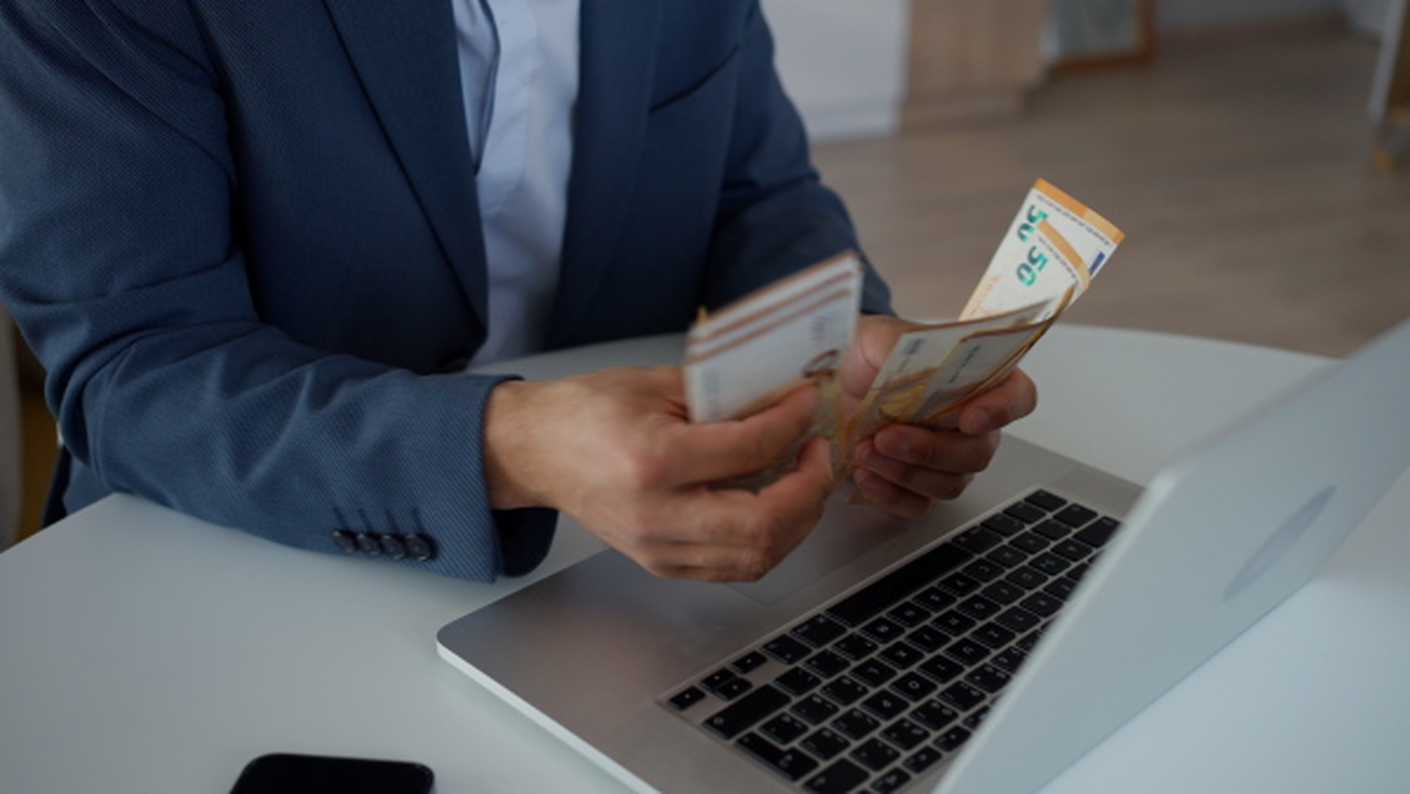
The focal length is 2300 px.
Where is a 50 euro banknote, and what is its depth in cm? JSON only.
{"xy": [990, 318], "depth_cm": 92.8}
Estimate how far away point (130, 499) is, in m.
1.079
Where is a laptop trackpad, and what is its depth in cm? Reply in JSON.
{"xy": [828, 550], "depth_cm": 102.2}
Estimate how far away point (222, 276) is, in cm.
109.2
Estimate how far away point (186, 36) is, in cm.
107.0
